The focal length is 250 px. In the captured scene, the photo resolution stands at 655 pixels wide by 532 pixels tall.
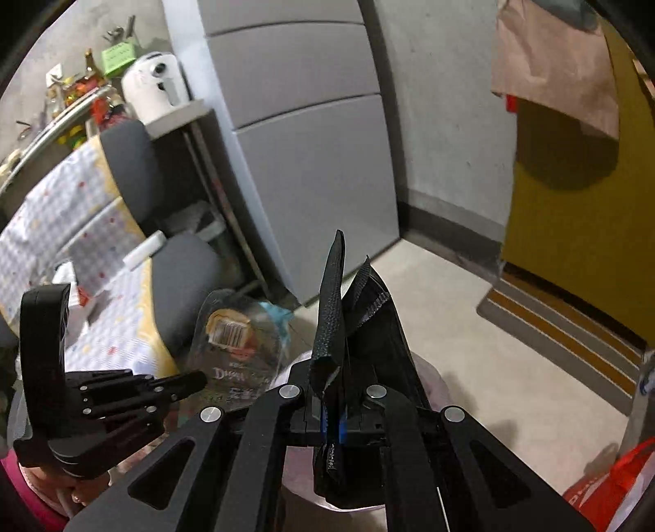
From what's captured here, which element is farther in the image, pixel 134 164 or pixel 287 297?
pixel 287 297

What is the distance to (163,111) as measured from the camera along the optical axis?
52.9 centimetres

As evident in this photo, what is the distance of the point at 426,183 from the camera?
853 mm

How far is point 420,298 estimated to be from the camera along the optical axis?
0.799 m

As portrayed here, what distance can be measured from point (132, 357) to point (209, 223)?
60.7 cm

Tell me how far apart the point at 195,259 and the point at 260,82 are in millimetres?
445

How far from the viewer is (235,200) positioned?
2.526 ft

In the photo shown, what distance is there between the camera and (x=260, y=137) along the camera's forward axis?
0.518m

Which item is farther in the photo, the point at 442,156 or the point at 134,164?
the point at 442,156

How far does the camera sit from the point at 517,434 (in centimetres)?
39.4

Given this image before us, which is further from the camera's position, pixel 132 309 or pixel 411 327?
pixel 411 327

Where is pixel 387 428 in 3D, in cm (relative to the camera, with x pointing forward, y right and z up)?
(6.0, 1.6, -4.2)

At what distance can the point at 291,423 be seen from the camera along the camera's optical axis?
0.068 metres

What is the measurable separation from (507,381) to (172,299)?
75.1 centimetres

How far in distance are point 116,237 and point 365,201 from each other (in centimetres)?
75.3

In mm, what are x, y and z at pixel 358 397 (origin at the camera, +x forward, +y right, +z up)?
(78, 9, -40)

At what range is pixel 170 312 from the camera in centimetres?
26.5

